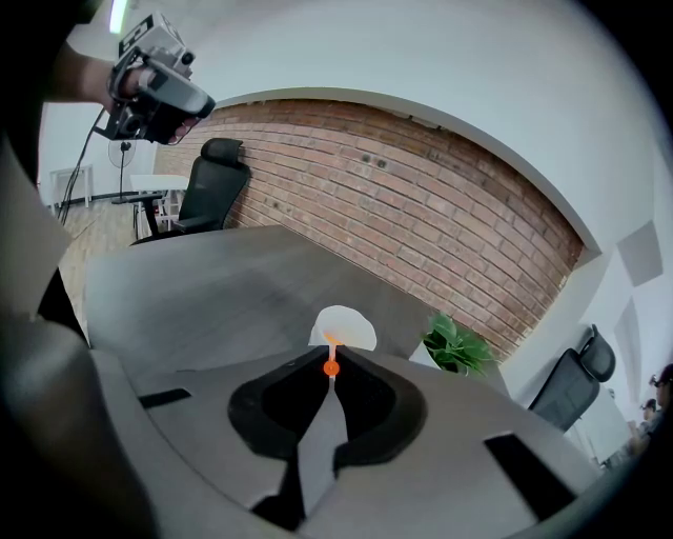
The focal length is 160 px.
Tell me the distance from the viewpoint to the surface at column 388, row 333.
approx. 394 mm
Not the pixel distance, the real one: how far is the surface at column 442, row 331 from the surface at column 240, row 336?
approx. 340 mm
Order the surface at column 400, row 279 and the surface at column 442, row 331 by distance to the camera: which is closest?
the surface at column 442, row 331
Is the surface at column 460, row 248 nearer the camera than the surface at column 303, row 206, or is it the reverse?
the surface at column 460, row 248
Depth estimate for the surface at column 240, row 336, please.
approx. 238 mm
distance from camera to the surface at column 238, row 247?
approx. 469 mm
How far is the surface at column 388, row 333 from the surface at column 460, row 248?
approx. 460 mm
